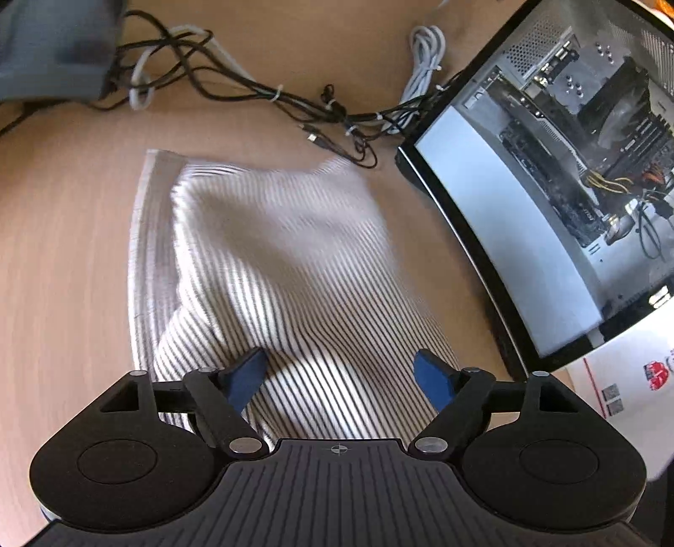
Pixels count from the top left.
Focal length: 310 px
The actual distance between pixel (553, 232) and pixel (474, 131) is close to 15.6 centimeters.
Judging by eye, pixel (551, 306) is 25.4 centimeters from the camera.
From the lens, pixel (486, 59) is about 28.4 centimeters away.
distance from pixel (421, 258) to pixel (551, 306) is roughly 14.5 centimeters
